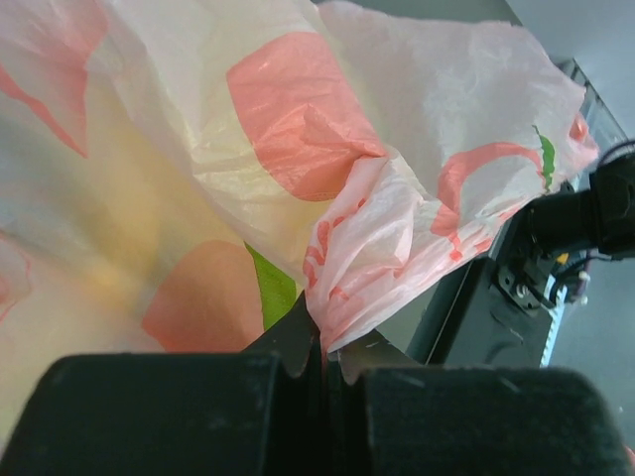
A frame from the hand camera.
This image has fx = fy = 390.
Figure out the depth difference between the point at x=560, y=316 and the closer point at x=419, y=200
Give it in inches. No need to be exact. Roughly 13 inches.
What is the depth value of the point at x=465, y=42 in inches? No need to be exact. 7 inches, roughly.
distance from camera to the point at x=450, y=308 in inches? No need to be exact. Close to 15 inches.
